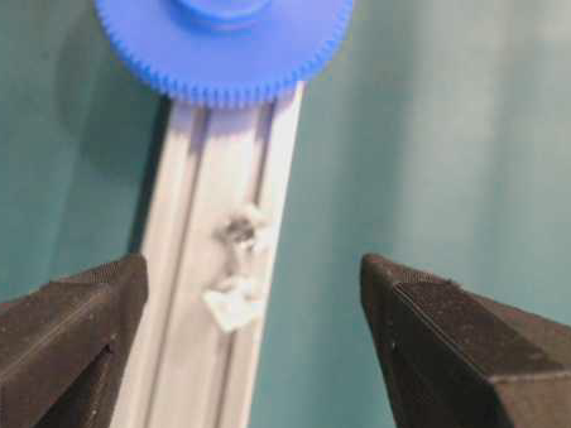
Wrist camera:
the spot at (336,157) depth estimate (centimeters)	41.4
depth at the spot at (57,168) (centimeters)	39.9
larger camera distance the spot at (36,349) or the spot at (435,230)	spot at (435,230)
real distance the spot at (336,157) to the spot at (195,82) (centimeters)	9.4
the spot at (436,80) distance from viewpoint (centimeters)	43.0
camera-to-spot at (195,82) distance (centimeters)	35.3
